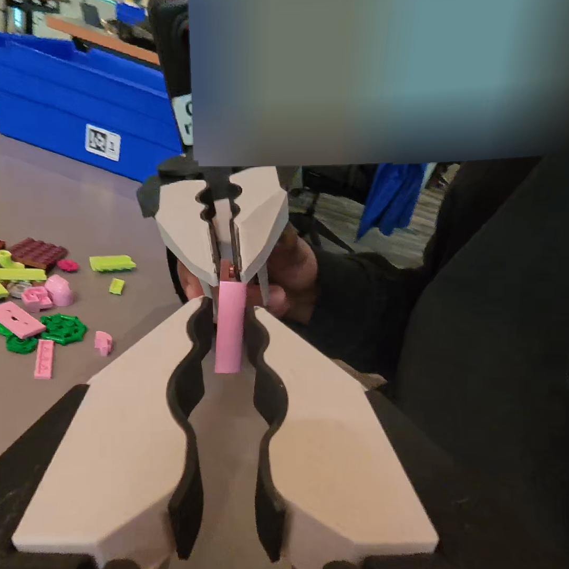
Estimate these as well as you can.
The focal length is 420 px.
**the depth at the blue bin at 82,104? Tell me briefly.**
Roughly 19.4 in from the viewpoint.

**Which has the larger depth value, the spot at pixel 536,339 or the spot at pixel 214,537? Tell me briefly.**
the spot at pixel 536,339

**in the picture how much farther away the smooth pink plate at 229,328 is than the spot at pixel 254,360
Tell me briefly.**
0.8 in more distance.

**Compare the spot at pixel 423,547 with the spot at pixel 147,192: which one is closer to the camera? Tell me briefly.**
The spot at pixel 423,547.

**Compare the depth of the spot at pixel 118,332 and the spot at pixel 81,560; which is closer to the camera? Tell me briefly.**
the spot at pixel 81,560

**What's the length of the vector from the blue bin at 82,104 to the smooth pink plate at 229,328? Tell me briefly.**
About 18.2 in apart.

